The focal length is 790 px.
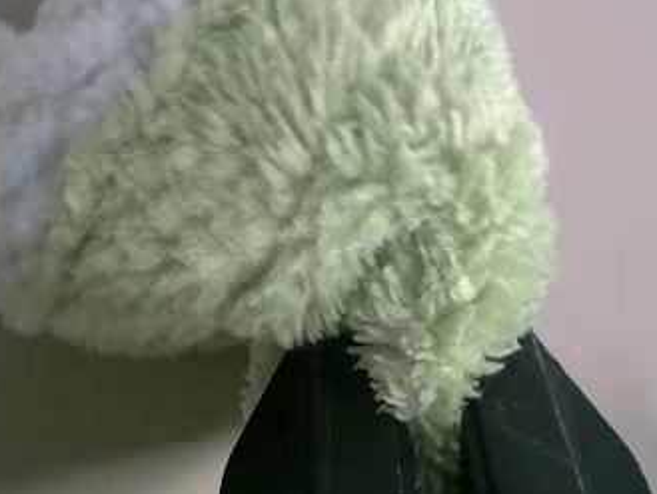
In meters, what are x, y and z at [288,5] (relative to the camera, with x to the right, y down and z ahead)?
(-0.003, -0.021, 0.067)

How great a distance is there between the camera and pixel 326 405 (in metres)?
0.066

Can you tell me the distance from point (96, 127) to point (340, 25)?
0.022m

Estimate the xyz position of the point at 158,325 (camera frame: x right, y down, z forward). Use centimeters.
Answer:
(-1.5, 0.7, 7.0)

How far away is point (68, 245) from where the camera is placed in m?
0.068

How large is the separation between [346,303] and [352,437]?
12 mm

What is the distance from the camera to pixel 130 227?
0.067 meters

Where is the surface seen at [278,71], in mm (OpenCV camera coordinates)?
(-4, -15, 66)

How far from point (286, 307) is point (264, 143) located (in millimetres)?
14

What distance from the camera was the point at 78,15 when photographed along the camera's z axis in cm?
7.0

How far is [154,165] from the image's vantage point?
0.066 meters

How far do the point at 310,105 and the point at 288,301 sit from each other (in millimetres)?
17

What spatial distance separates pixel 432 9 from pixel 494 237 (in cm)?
2.1

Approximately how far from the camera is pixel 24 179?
69 mm

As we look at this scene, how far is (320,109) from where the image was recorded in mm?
66

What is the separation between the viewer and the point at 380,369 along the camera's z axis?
0.068 m

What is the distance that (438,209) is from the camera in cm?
6.8

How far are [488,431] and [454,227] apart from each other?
17mm
